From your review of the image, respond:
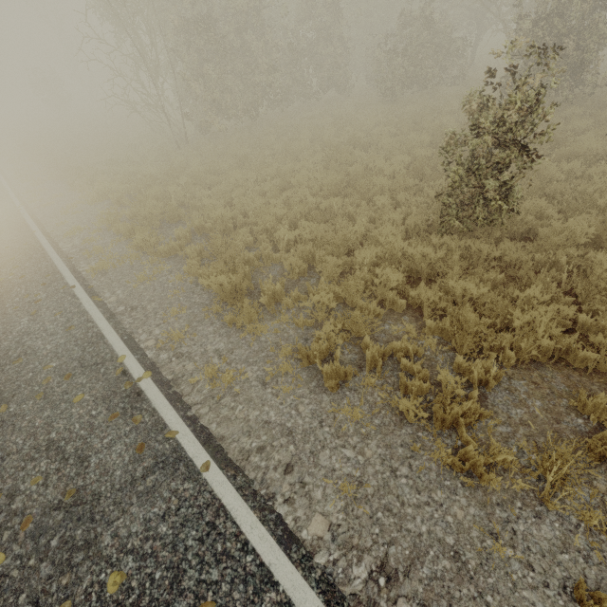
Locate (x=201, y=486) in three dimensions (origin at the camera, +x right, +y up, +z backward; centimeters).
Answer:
(-112, -201, -334)

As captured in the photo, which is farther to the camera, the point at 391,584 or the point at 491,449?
the point at 491,449

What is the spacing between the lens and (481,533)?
112 inches

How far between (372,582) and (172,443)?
8.47 ft

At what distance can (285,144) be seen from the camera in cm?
1284

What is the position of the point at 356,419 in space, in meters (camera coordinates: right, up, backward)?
(0.66, -1.46, -3.81)

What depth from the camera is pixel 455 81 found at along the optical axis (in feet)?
58.1

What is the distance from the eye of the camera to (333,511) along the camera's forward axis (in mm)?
3135

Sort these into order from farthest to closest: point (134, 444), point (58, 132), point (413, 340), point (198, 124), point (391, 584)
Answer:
point (58, 132) → point (198, 124) → point (413, 340) → point (134, 444) → point (391, 584)

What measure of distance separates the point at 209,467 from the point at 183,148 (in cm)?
1542

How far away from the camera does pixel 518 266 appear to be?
5.54m

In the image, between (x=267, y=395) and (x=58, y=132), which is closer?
(x=267, y=395)

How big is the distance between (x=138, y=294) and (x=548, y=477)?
7.16 meters

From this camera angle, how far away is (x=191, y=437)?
3785 millimetres

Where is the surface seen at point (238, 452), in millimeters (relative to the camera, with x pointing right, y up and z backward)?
(-789, -1813, -3684)

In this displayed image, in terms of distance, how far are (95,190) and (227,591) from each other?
1334 centimetres

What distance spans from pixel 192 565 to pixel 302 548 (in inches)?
40.3

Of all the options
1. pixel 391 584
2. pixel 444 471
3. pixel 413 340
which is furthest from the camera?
pixel 413 340

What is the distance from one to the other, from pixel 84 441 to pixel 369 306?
174 inches

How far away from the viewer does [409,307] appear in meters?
5.37

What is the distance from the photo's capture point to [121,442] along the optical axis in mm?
3818

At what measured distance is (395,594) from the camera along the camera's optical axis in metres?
2.62

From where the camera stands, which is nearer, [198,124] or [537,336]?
[537,336]
